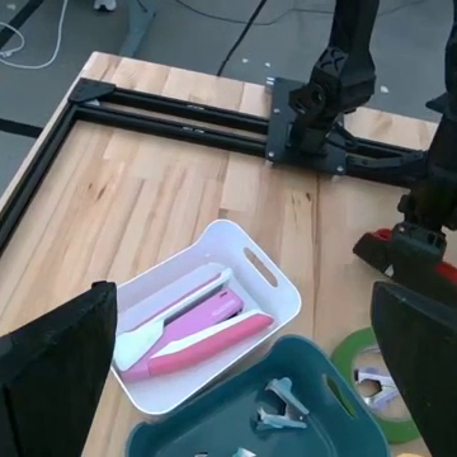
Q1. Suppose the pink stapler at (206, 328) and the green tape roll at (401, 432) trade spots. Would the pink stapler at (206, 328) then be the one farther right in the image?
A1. yes

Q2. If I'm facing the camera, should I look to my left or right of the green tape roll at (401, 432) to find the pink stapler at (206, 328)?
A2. right

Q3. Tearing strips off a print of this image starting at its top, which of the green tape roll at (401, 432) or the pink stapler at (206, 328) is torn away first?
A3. the pink stapler

